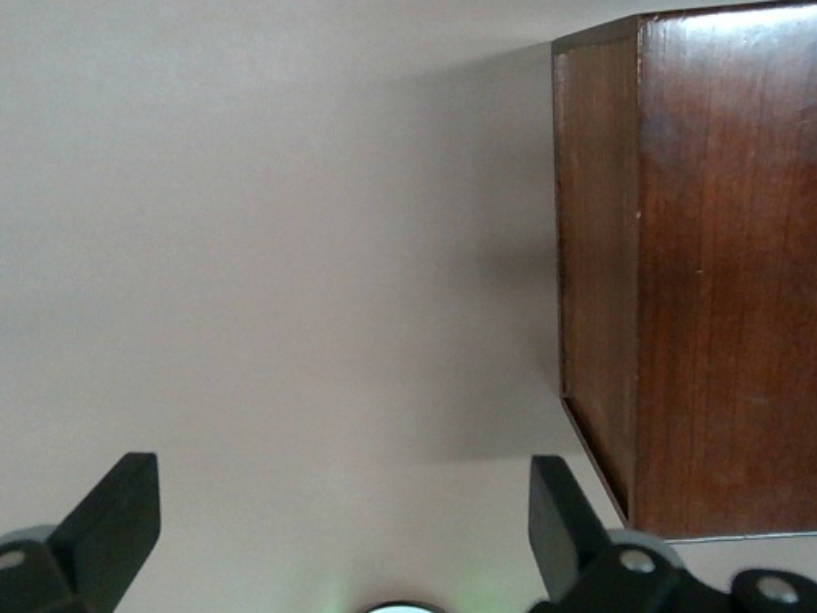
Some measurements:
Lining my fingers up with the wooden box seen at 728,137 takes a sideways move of 21 cm right.
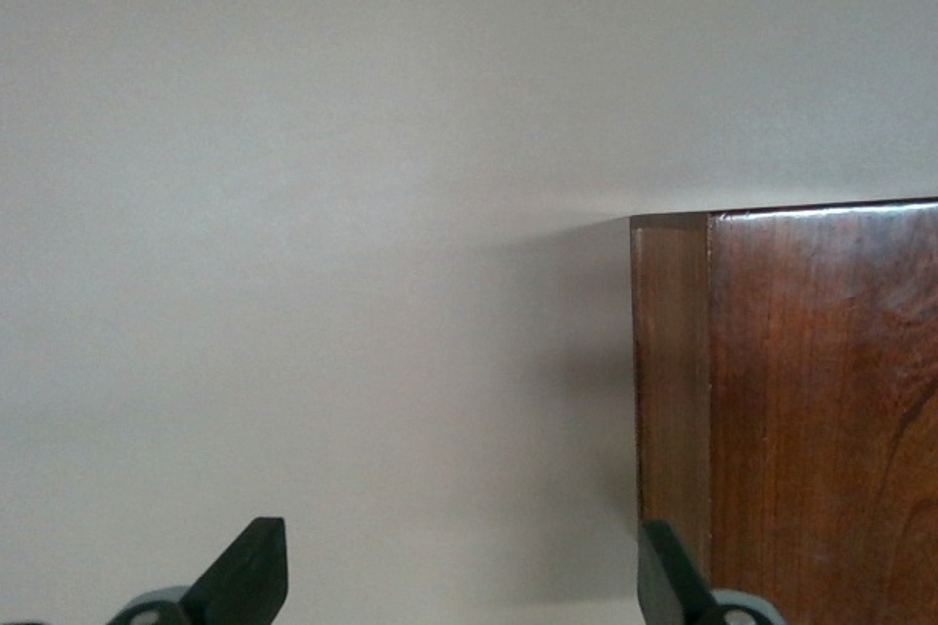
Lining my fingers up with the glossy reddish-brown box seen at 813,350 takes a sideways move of 21 cm right.
